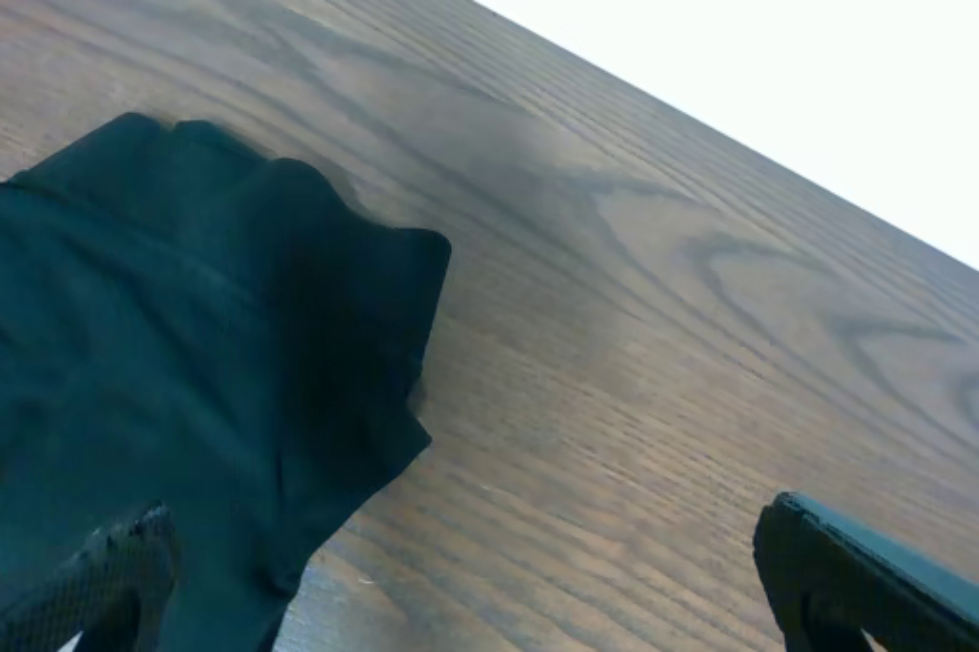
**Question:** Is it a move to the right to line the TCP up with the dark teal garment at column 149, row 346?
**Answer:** no

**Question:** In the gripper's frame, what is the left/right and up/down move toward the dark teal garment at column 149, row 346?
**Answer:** 0.124 meters left, 0.045 meters down

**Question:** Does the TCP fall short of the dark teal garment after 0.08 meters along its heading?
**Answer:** yes

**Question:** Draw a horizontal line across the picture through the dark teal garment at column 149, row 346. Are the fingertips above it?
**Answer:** no

